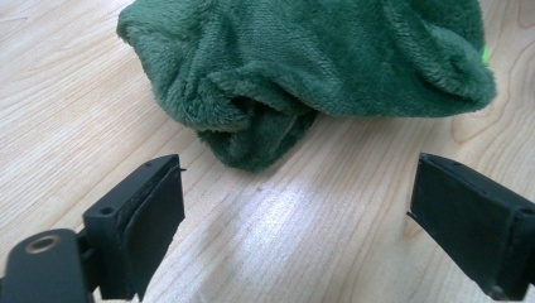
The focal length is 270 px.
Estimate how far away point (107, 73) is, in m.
0.17
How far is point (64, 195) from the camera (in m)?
0.14
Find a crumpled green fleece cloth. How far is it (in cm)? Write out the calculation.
Pixel: (308, 62)
Edge pixels: (153, 85), (495, 85)
Span in pixels = 495 - 153 = 342 px
True span ≈ 12.7 cm
Depth = focal length · true span / span in pixels = 270 · 12.7 / 342 = 10.0 cm
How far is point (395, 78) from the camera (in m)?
0.10
